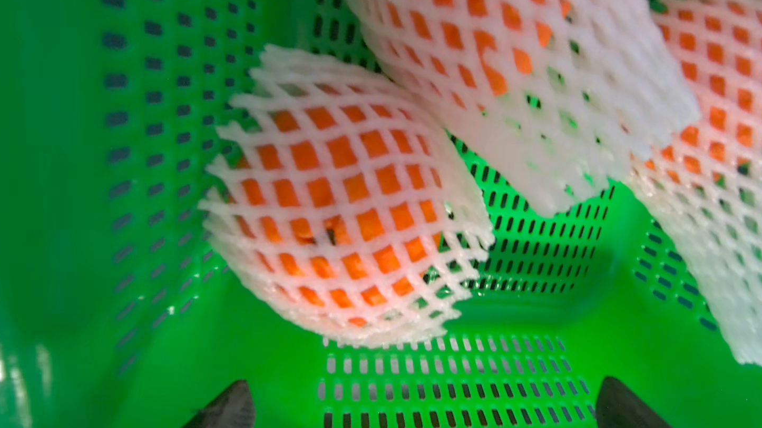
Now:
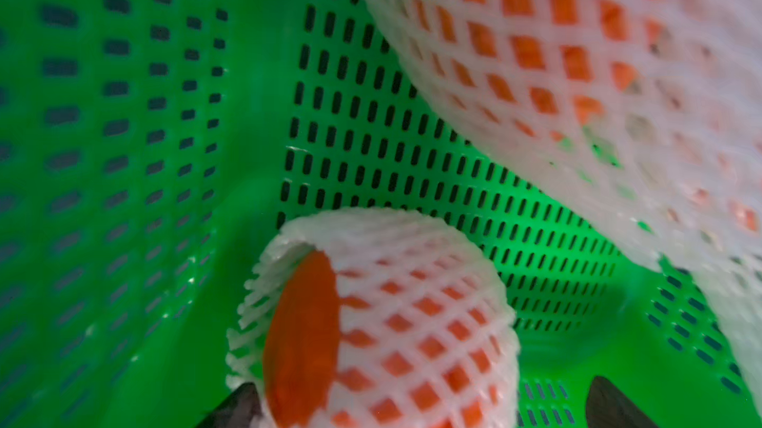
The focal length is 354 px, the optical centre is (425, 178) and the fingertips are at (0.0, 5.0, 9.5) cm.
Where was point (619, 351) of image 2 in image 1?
[610, 306]
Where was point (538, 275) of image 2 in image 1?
[530, 239]
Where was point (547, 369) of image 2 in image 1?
[545, 326]
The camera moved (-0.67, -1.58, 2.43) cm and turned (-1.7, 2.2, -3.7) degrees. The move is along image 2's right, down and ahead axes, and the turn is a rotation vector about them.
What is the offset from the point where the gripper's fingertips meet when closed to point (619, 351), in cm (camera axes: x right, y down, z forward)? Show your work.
Match in image 1: (610, 306)
Lens distortion: small
Without the rotation = (610, 306) rotated by (1.7, -2.2, 3.7) degrees = (583, 303)
Disparity in y = 303 - 351 = -48 px
Pixels from centre = 303 - 178 = 125 px
Depth = (focal length × move down - pixels from centre × move ahead) / disparity = (354 × (-1.58) - 125 × 2.43) / (-48) = (-559.32 - 303.75) / (-48) = -863.07 / (-48) = 18.0 cm
Right of the camera ≈ 9.9 cm
Down from the camera ≈ 8.2 cm
From the fingertips = (right, down, depth) - fingertips = (9.9, 8.2, 18.0) - (0.0, 5.0, 9.5) = (9.9, 3.2, 8.5) cm
If I closed now, would that point be between the fingertips? no
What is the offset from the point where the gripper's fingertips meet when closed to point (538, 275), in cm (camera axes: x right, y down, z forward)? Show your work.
Match in image 1: (530, 239)
Lens distortion: small
Without the rotation = (530, 239) rotated by (1.7, -2.2, 3.7) degrees = (511, 234)
Disparity in y = 234 - 275 = -41 px
Pixels from centre = 234 - 178 = 56 px
Depth = (focal length × move down - pixels from centre × move ahead) / disparity = (354 × (-1.58) - 56 × 2.43) / (-41) = (-559.32 - 136.08) / (-41) = -695.4 / (-41) = 17.0 cm
Right of the camera ≈ 5.4 cm
Down from the camera ≈ 4.3 cm
From the fingertips = (right, down, depth) - fingertips = (5.4, 4.3, 17.0) - (0.0, 5.0, 9.5) = (5.4, -0.7, 7.5) cm
If I closed now, would that point be between the fingertips? no
